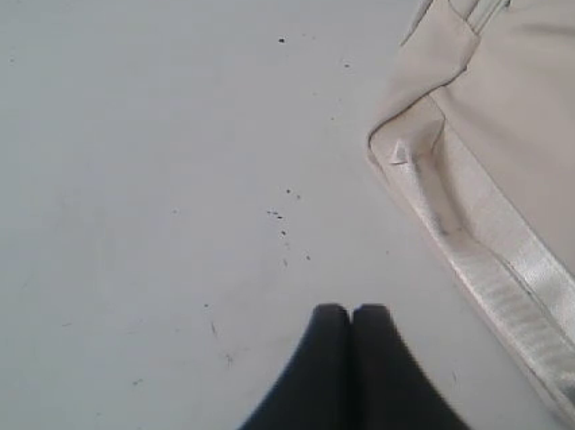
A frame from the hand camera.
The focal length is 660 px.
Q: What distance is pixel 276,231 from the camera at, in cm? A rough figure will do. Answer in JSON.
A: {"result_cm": 31}
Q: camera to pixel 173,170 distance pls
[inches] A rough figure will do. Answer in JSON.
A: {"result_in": 14}
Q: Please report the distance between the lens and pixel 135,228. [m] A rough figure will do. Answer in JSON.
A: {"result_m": 0.32}
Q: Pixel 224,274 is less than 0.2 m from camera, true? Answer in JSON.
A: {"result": false}
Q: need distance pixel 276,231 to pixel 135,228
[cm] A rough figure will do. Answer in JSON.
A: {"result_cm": 7}
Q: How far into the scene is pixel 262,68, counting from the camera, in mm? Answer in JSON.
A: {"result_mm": 414}
